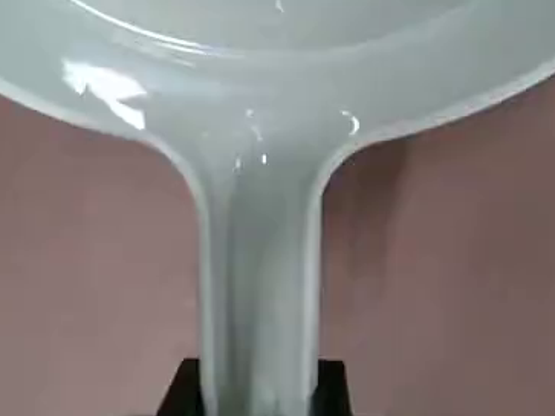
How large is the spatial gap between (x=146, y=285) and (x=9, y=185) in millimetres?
62

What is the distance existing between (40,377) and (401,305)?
0.15m

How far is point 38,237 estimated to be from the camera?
0.23 m

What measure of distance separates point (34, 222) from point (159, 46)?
0.10 metres

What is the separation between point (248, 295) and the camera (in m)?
0.14

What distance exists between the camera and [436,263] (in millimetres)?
219

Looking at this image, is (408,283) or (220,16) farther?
(408,283)

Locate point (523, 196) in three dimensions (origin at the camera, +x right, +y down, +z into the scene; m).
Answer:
(0.087, -0.004, 0.207)

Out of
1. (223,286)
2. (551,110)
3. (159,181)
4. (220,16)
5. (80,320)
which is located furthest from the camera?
(80,320)

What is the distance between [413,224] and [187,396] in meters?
0.11

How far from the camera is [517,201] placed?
8.18 inches

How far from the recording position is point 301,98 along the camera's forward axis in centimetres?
15.6

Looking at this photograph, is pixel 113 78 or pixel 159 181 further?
pixel 159 181

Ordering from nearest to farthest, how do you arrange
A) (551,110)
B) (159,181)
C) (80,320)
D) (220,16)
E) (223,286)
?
(223,286), (220,16), (551,110), (159,181), (80,320)

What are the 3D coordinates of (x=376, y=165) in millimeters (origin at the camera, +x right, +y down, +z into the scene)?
(35, -15, 208)

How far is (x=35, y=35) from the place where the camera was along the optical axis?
0.512 feet

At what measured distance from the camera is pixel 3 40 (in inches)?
5.80

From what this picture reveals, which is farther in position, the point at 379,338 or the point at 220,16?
the point at 379,338

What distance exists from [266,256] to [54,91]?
6.5cm

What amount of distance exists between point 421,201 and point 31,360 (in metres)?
0.17

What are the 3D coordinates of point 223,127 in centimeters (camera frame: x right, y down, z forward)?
(-1.3, -2.0, 15.1)

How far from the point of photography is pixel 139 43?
0.17 m

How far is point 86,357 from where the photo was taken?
24.4cm
